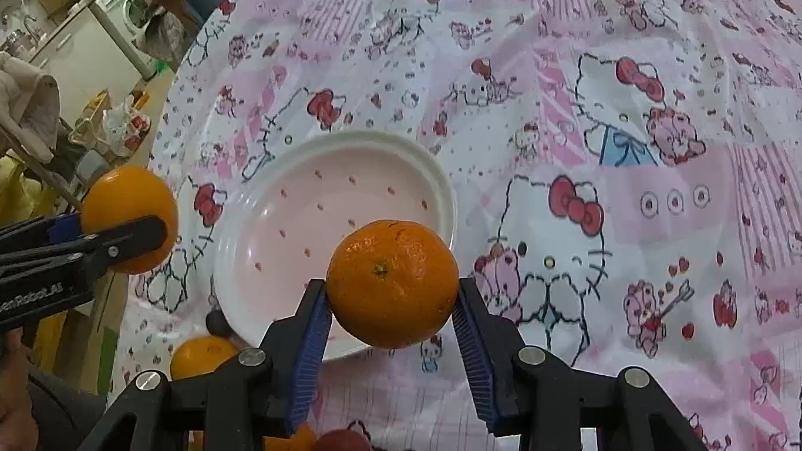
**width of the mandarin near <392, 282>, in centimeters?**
approximately 4.2 cm

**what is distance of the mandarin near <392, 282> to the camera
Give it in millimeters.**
approximately 101 mm

